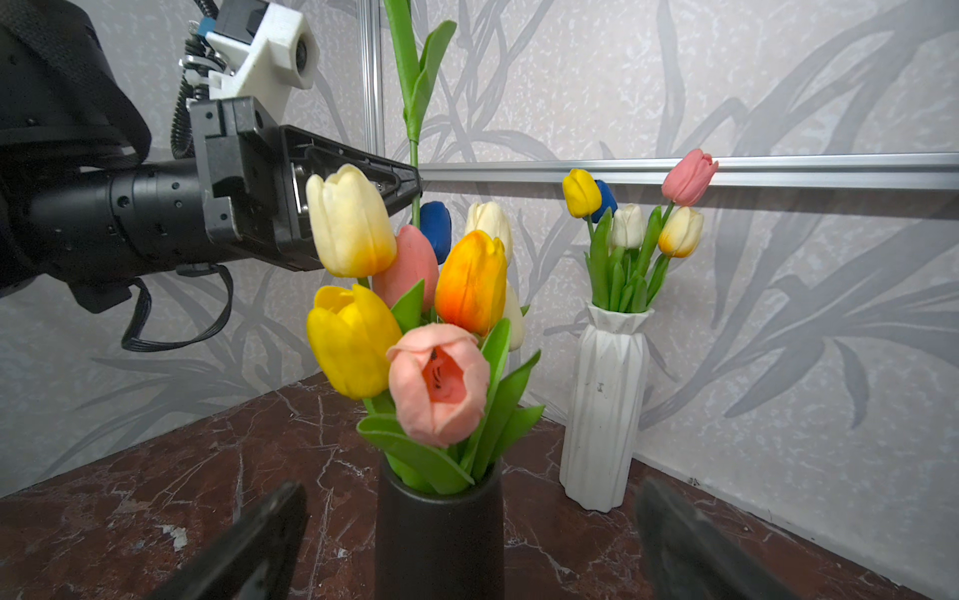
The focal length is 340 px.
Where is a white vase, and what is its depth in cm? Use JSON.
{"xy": [614, 351], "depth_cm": 36.7}
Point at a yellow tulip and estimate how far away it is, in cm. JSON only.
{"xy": [351, 323], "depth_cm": 12.0}
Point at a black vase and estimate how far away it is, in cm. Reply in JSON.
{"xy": [437, 534], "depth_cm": 17.2}
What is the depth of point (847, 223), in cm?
36.1
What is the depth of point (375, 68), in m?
0.732
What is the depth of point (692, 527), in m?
0.072
